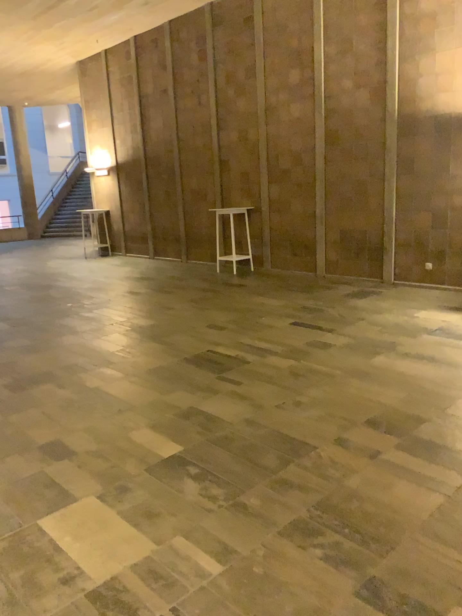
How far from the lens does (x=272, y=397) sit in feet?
12.5

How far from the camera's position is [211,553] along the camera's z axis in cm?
218

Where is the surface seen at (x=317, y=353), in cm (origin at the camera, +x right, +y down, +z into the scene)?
(80, 48, 467)

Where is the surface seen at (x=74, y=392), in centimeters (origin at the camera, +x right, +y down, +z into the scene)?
(-123, 72, 403)

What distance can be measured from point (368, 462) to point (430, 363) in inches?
70.1

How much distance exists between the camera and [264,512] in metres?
2.44

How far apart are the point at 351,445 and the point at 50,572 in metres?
1.74

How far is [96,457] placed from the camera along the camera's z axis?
3.03m

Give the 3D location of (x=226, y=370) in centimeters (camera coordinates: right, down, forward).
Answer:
(-3, 60, 439)

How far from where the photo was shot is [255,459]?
292 cm

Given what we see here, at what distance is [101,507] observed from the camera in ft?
8.34

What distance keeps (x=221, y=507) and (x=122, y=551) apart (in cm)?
51

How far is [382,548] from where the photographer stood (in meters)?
2.17

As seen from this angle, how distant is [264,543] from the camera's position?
2.23 metres

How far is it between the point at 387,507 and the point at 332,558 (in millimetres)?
453

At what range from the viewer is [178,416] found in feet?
11.6

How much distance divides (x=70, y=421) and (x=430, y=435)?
2.36 m
